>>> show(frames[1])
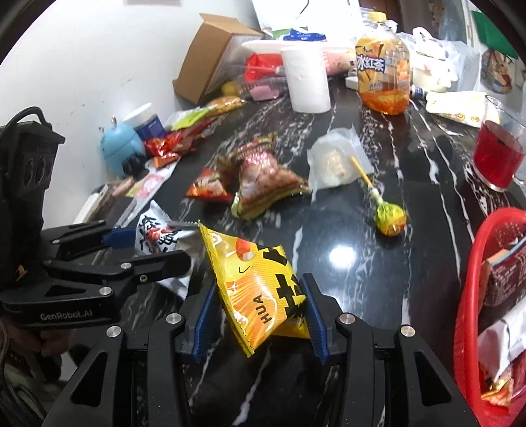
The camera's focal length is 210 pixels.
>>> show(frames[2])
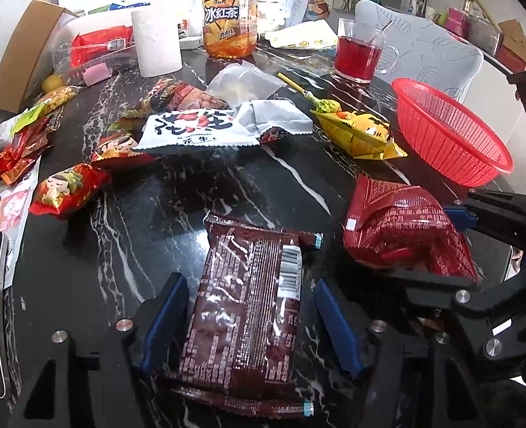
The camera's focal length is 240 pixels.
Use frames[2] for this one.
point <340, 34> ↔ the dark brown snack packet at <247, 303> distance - 16.4 inches
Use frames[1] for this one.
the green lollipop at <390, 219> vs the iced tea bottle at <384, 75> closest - The green lollipop
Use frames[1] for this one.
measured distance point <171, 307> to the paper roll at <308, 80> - 15.0 inches
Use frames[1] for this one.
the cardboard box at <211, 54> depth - 15.5 inches
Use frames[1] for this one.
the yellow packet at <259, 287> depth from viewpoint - 3.6 inches
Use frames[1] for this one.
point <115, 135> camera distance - 11.8 inches
